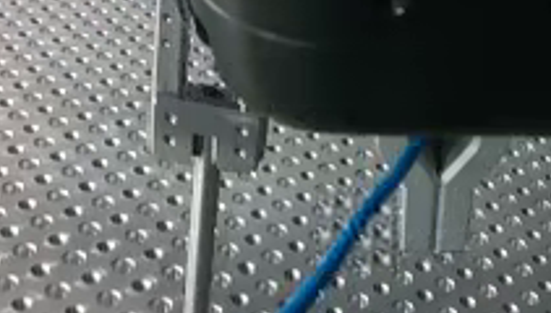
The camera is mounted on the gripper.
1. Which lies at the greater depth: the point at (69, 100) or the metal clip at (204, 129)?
point at (69, 100)
